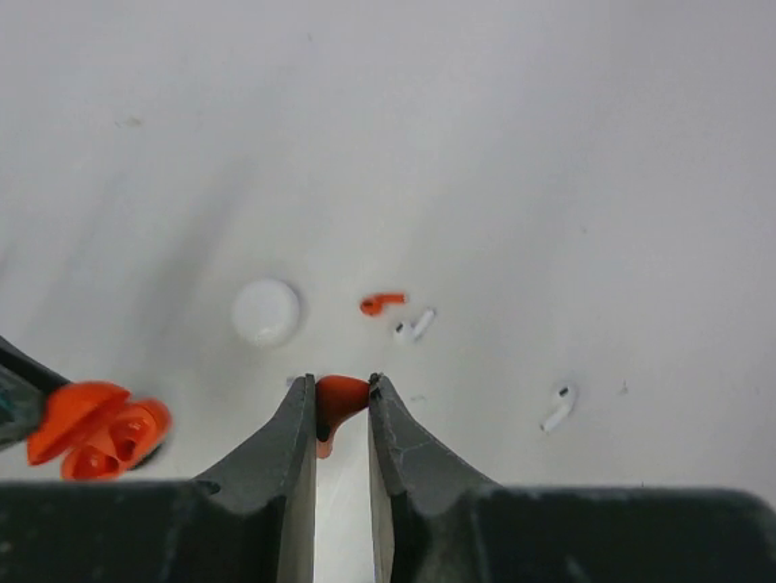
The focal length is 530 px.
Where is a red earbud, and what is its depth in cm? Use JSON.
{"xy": [338, 398], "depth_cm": 13.9}
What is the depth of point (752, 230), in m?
0.320
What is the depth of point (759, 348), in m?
0.304
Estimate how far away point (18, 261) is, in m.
0.451
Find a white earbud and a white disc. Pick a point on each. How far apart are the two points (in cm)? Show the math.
White earbud: at (415, 325), depth ≈ 35.2 cm
White disc: at (267, 311), depth ≈ 36.5 cm
Difference across the image ≈ 10.1 cm
Depth difference = 36.5 − 35.2 = 1.3 cm
Straight-line distance = √(difference across the image² + depth difference²) = √(10.1² + 1.3²) = 10.2 cm
